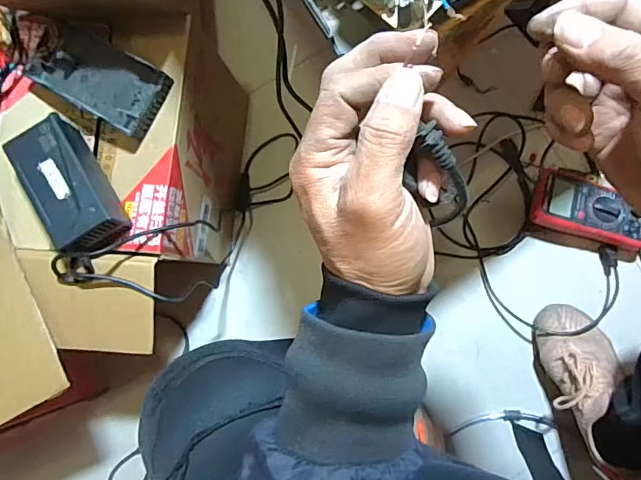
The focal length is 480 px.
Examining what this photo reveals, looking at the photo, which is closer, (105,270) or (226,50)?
(105,270)

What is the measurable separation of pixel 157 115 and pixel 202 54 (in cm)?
11.8

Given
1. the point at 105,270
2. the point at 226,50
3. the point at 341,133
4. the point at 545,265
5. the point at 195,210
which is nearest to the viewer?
the point at 341,133

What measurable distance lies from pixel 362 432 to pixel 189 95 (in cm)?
51.3

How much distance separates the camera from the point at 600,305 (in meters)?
0.765

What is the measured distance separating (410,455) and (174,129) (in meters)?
0.482

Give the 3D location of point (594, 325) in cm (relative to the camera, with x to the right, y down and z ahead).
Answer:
(44.2, 13.5, 75.9)

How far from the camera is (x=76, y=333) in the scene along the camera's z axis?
0.613 metres

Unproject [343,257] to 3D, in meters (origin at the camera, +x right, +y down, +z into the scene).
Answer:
(0.012, 0.008, 0.233)

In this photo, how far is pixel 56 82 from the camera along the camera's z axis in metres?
0.627

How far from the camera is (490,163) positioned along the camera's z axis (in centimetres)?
80.2

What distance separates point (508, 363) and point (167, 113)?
0.650m

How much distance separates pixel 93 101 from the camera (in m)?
0.617

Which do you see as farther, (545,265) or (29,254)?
(545,265)

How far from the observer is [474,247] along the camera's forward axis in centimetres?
80.2

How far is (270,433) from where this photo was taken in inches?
10.76

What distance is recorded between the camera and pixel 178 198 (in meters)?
0.630

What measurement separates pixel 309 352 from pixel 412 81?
0.145m

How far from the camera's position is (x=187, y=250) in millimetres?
684

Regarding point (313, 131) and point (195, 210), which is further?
point (195, 210)

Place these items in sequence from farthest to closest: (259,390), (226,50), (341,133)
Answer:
(226,50), (259,390), (341,133)

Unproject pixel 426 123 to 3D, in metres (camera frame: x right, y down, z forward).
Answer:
(0.056, -0.062, 0.243)

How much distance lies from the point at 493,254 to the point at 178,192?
51.8 centimetres
